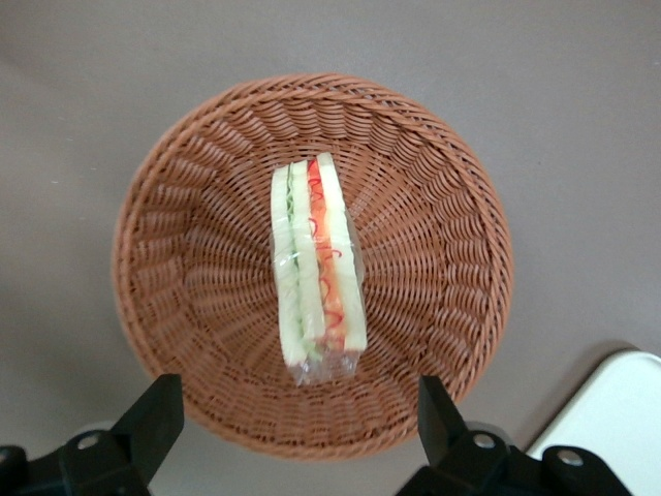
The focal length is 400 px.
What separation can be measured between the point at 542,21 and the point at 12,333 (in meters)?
0.517

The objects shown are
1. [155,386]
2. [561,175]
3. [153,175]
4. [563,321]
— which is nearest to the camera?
[155,386]

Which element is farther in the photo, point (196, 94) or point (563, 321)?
point (563, 321)

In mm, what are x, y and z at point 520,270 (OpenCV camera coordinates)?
(160, 14, 342)

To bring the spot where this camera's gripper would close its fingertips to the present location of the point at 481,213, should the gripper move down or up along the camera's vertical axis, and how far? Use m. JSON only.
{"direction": "up", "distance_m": 0.080}

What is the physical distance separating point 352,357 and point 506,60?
25.7 centimetres

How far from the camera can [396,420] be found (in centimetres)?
31.9

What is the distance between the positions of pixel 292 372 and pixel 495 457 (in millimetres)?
144

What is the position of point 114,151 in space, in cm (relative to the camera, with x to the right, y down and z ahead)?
(-18.1, -8.4, 32.8)

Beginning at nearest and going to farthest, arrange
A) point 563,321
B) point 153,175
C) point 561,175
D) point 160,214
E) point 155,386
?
point 155,386 → point 153,175 → point 160,214 → point 561,175 → point 563,321

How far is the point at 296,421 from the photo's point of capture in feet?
1.101

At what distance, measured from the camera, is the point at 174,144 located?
270mm

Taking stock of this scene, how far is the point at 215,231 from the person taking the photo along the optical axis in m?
0.325

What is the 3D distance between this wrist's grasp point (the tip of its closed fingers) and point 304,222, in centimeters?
11.5

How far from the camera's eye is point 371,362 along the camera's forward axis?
0.345 m

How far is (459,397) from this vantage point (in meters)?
0.303

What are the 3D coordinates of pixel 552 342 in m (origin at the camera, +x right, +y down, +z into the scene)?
(0.195, 0.079, 0.355)

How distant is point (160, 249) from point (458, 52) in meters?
0.278

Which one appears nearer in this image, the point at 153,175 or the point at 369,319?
the point at 153,175

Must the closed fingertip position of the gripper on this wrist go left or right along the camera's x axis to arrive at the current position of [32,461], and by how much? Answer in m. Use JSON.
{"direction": "left", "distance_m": 0.067}

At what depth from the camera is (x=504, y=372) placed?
0.361 meters

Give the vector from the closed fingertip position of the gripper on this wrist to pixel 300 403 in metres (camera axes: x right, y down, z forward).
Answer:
(-0.017, 0.078, 0.183)

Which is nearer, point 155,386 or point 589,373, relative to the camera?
point 155,386

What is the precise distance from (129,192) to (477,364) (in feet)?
0.920

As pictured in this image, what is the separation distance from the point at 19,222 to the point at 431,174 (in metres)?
0.345

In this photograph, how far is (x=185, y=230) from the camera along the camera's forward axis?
0.325m

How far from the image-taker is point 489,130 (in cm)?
32.0
